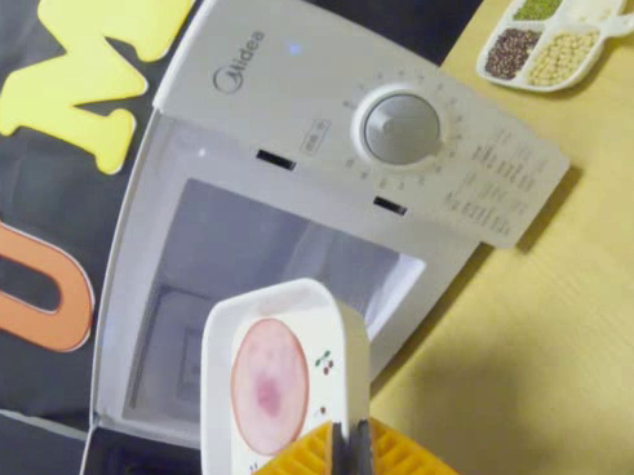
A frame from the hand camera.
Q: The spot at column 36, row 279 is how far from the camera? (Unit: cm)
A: The distance between the lens and the spot at column 36, row 279 is 62.4 centimetres.
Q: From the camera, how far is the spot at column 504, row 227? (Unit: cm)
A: The spot at column 504, row 227 has a depth from the camera of 24.3 centimetres.
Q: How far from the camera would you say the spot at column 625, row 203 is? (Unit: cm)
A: The estimated depth of the spot at column 625, row 203 from the camera is 19.4 centimetres.
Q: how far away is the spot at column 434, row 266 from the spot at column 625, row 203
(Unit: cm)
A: The distance from the spot at column 625, row 203 to the spot at column 434, row 266 is 14.6 centimetres.
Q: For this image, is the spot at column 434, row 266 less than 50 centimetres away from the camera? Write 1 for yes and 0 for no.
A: 1
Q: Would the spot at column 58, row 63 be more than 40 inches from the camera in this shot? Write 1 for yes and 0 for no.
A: 0
